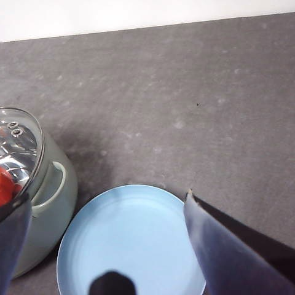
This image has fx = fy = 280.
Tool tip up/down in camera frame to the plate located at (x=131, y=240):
down
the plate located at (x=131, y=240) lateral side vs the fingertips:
right
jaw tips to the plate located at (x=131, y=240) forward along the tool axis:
7.9 inches
